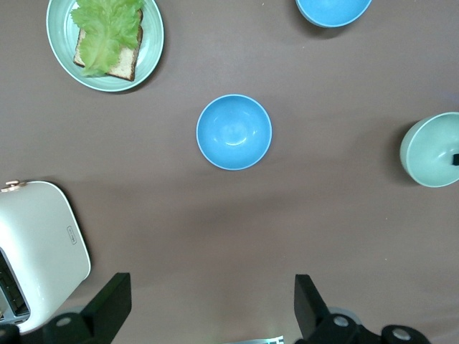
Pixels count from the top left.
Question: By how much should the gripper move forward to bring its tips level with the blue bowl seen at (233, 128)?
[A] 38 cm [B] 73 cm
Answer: [A]

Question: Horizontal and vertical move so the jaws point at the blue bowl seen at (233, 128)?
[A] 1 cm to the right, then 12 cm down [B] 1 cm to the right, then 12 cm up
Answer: [B]

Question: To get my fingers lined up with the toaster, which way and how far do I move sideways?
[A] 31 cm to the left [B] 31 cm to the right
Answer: [A]

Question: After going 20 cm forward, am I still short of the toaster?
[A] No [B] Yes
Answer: [B]

